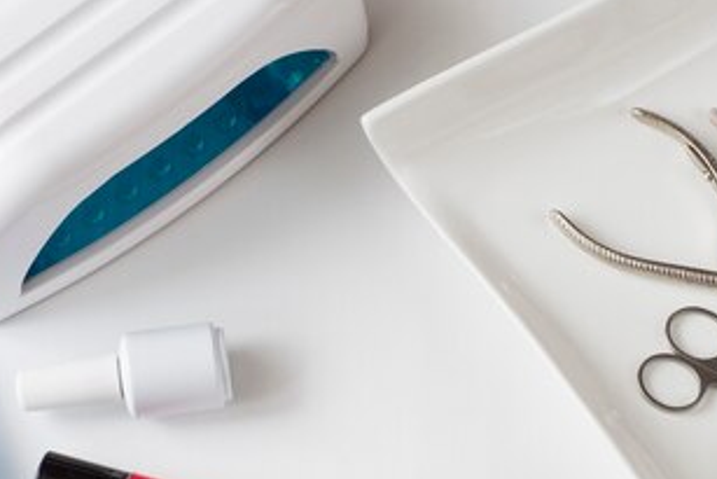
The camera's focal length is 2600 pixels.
Q1. how far between the nail polish bottle at x=141, y=375 and the point at x=45, y=318
(1) 2.2 inches
(2) 3.9 inches
A1. (1)

Q2. Checking: how far is the nail polish bottle at x=141, y=375 from my camera right now?
(1) 78.3 inches
(2) 37.5 inches
(3) 341.1 inches
(4) 163.4 inches
A2. (2)

Q3. Kindly provide the distance between the point at x=176, y=452 and the point at x=575, y=447.
(1) 3.0 inches
(2) 5.9 inches
A3. (2)

